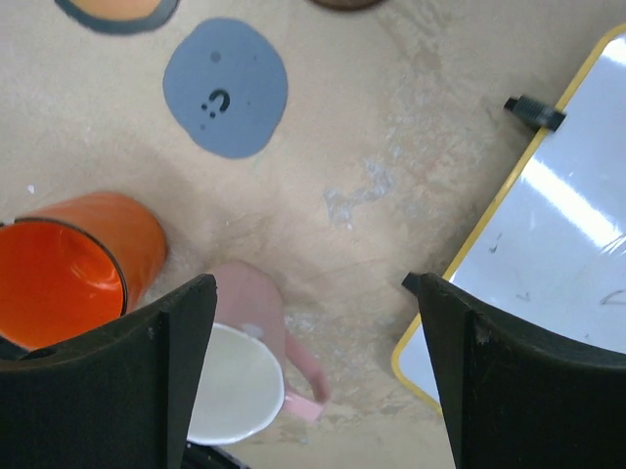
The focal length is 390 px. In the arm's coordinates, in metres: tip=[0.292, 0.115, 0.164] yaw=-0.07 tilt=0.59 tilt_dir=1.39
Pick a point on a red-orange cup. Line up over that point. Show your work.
Red-orange cup: at (81, 258)
Where the gripper would land: (303, 199)
Gap right in the image ≈ -0.170 m
Gap up in the image ≈ -0.040 m
Image right, in the arm's axes = (cos(yaw), sin(yaw)) = (cos(-0.07), sin(-0.07)) = (0.998, -0.070)
Image up, in the arm's axes = (-sin(yaw), cos(yaw)) = (0.070, 0.998)
Move = gap right × image right + gap up × image up = -0.170 × (0.998, -0.070) + (-0.040) × (0.070, 0.998) = (-0.172, -0.028) m
Target = tip + move = (0.292, 0.115) + (-0.172, -0.028) = (0.120, 0.087) m
Length of the move = √((-0.172)² + (-0.028)²) = 0.174 m
Lined up to begin with (within 0.02 m)? 0.174 ≥ 0.02, so no
